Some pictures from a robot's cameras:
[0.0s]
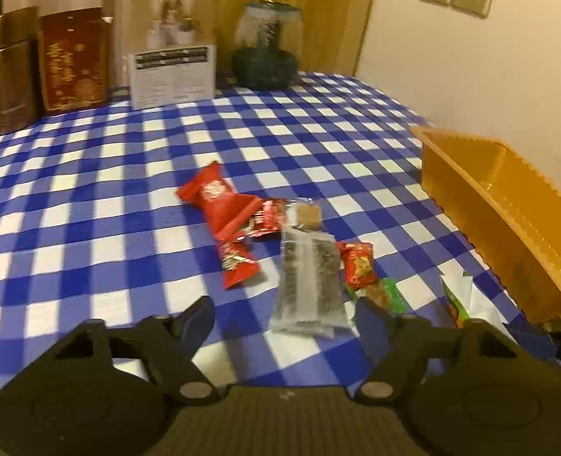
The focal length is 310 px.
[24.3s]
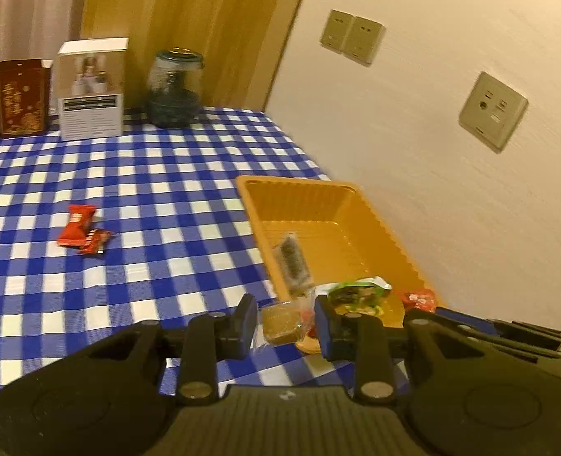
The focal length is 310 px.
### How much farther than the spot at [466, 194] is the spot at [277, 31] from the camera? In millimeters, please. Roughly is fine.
281 millimeters.

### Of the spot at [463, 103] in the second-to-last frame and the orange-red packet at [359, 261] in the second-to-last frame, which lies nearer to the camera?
The orange-red packet at [359, 261] in the second-to-last frame.

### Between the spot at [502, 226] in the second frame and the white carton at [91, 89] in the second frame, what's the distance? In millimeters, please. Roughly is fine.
707 millimeters.

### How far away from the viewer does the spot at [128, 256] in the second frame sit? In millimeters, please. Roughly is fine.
351 millimeters.

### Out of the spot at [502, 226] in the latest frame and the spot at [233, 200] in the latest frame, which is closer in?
The spot at [502, 226] in the latest frame.

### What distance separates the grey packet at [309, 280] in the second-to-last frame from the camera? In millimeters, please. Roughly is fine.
194 millimeters.

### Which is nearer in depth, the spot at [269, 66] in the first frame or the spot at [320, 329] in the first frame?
The spot at [320, 329] in the first frame.

